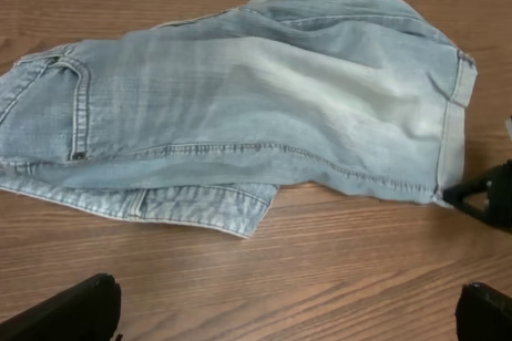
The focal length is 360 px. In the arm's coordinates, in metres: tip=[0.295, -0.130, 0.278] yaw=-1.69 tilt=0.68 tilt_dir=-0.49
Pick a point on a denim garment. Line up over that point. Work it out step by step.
Denim garment: at (151, 127)
Going straight down, the gripper lands at: (211, 247)
Error right in the picture: about -0.060 m
Error up in the picture: about 0.104 m
Picture right, in the arm's axes = (cos(yaw), sin(yaw)) = (cos(-1.69), sin(-1.69)) = (-0.119, -0.993)
Picture up, in the arm's axes = (-sin(yaw), cos(yaw)) = (0.993, -0.119)
Move = error right * picture right + error up * picture up = -0.060 * (-0.119, -0.993) + 0.104 * (0.993, -0.119) = (0.110, 0.047) m
New position = tip + move = (0.295, -0.130) + (0.110, 0.047) = (0.405, -0.083) m
Distance to move = sqrt(0.110^2 + 0.047^2) = 0.120 m
Lined up to begin with (within 0.02 m)? 0.120 >= 0.02, so no
